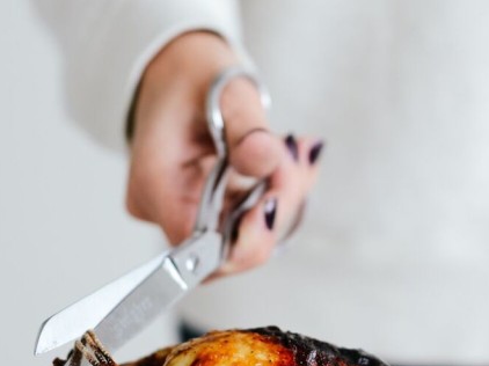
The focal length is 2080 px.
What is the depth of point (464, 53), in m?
1.49
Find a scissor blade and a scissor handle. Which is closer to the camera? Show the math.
Scissor blade: at (150, 298), depth ≈ 104.2 cm
Scissor handle: at (221, 145), depth ≈ 119.3 cm
Comparison: 104.2 < 119.3
Answer: scissor blade
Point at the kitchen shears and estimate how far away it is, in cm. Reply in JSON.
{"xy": [161, 271], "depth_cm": 105.7}
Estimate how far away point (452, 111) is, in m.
1.49
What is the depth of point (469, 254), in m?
1.50
